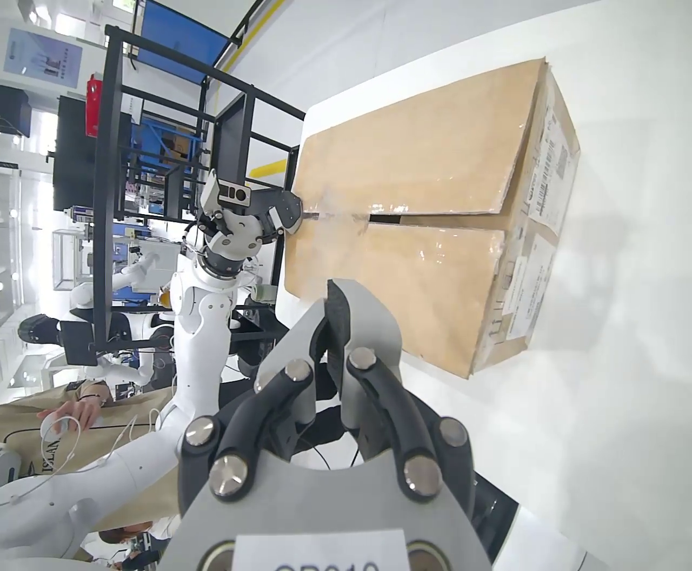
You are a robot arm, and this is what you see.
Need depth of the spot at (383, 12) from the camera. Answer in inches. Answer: 49.8 in
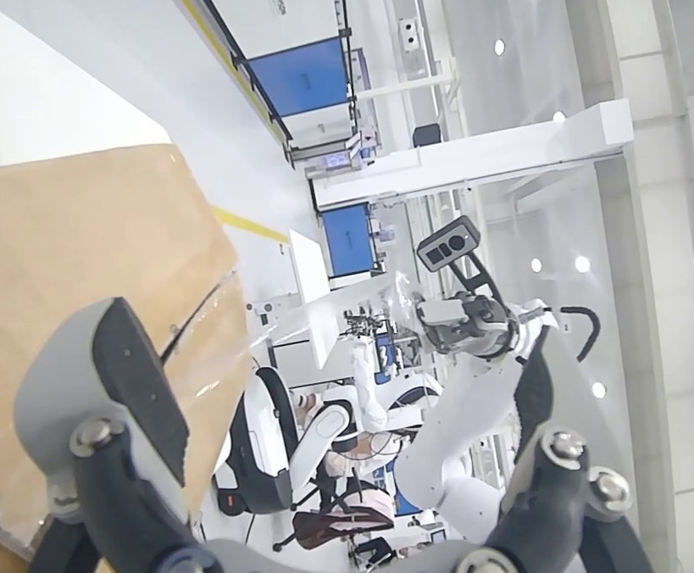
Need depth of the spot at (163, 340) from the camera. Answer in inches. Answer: 10.5 in
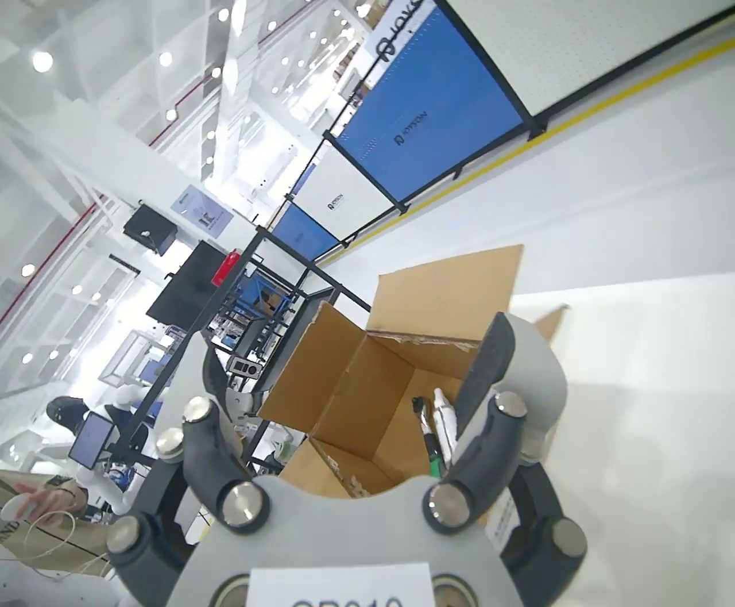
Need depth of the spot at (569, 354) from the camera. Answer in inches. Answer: 15.0 in
